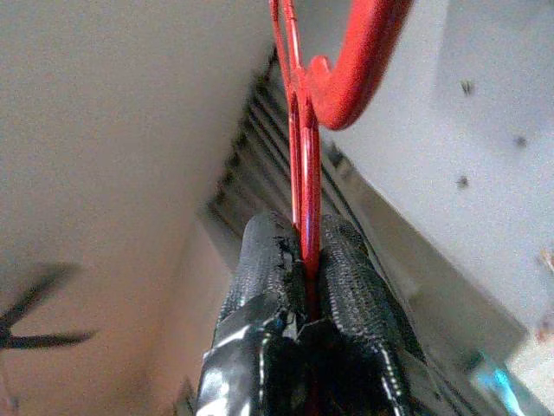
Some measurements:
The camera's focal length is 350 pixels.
Prompt: Tell me the distance between the spot at pixel (x=302, y=246) and the spot at pixel (x=324, y=332).
[A] 1.9 cm
[B] 3.2 cm
Response: A

Prompt: Which of the spot at pixel (x=344, y=100) or the spot at pixel (x=353, y=230) is the shorter distance from the camera?
[A] the spot at pixel (x=344, y=100)
[B] the spot at pixel (x=353, y=230)
Response: A

Prompt: What is the direct line distance between the spot at pixel (x=388, y=29) and the spot at pixel (x=370, y=273)?
[A] 10.7 cm
[B] 4.2 cm
[C] 6.7 cm
[D] 17.2 cm
Response: B

Prompt: From where this photo was taken, how far away is the spot at pixel (x=302, y=246)?
[A] 7.3 cm
[B] 2.1 cm
[C] 3.9 cm
Response: A

Prompt: Report the point-to-point distance between the spot at pixel (x=337, y=242) and the spot at pixel (x=353, y=230). [cm]
Response: 0.9 cm

Prompt: the spot at pixel (x=370, y=273) further than 4 cm from cam
[A] Yes
[B] No
Response: A

